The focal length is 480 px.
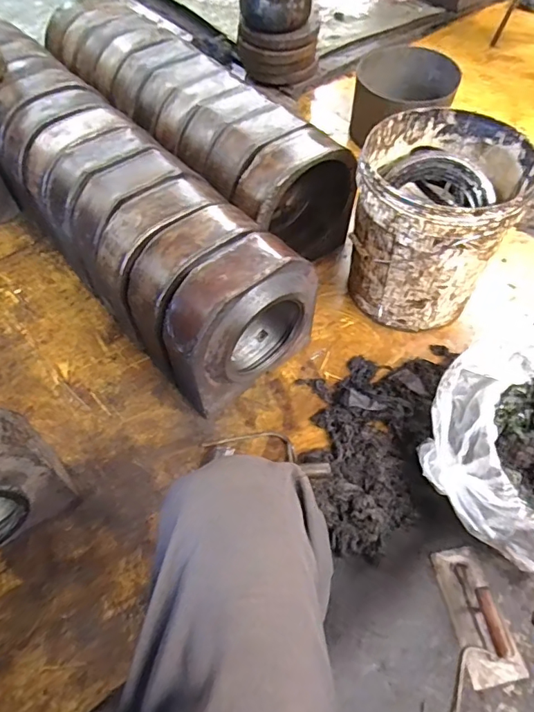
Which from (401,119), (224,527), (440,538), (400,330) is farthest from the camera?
(400,330)

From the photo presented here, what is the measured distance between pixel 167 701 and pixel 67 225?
2.892ft

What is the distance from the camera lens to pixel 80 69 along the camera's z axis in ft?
4.314

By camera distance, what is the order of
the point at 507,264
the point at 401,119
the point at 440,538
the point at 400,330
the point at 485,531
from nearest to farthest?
1. the point at 485,531
2. the point at 440,538
3. the point at 401,119
4. the point at 400,330
5. the point at 507,264

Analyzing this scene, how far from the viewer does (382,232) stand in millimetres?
909

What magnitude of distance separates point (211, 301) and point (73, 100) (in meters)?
0.686

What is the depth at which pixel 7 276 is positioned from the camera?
3.880ft

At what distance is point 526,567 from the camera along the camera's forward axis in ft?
2.493

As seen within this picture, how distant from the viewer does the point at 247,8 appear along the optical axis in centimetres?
150.4

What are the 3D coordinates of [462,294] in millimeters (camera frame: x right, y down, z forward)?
(404, -128, 1003)

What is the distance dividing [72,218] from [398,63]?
44.50 inches

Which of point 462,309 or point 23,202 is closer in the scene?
point 462,309

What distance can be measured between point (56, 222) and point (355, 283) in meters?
0.661

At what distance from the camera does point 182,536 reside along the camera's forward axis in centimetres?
37.1

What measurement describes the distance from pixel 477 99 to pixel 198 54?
1014mm

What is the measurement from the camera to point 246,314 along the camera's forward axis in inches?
30.62

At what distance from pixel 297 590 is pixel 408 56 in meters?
1.595

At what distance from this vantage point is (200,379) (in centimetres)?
83.4

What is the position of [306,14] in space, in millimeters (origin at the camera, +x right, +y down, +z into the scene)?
(124, -1063, 1509)

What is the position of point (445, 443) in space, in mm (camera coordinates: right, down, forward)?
(300, 147, 815)

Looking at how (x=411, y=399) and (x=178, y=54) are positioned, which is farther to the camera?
(x=178, y=54)

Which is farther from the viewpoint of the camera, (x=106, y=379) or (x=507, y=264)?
(x=507, y=264)

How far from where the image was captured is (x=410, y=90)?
150.7 cm
